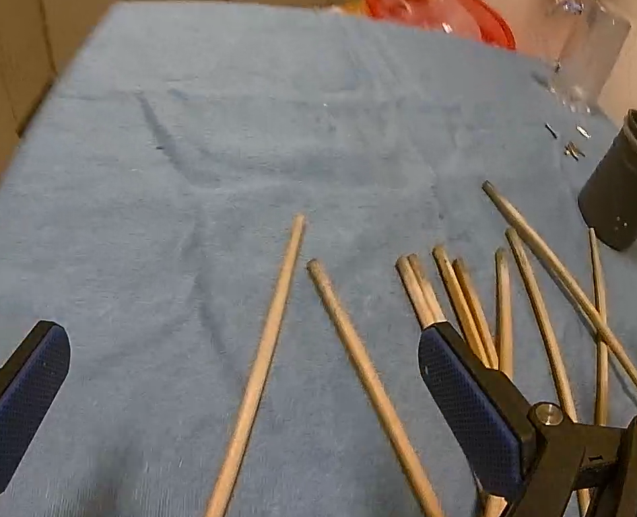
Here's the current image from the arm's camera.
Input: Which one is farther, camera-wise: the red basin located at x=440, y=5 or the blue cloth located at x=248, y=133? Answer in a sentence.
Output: Given the red basin located at x=440, y=5 and the blue cloth located at x=248, y=133, the farther one from the lens is the red basin.
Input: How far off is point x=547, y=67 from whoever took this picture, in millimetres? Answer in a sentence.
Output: From the lens, point x=547, y=67 is about 524 mm away.
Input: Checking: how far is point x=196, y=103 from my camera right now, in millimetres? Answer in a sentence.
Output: From the viewpoint of this photo, point x=196, y=103 is 296 mm away.
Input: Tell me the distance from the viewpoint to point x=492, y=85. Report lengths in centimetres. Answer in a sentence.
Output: From the lens, point x=492, y=85 is about 42.5 cm away.
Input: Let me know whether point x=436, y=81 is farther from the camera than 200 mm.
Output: Yep
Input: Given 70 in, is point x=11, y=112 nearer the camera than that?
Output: Yep
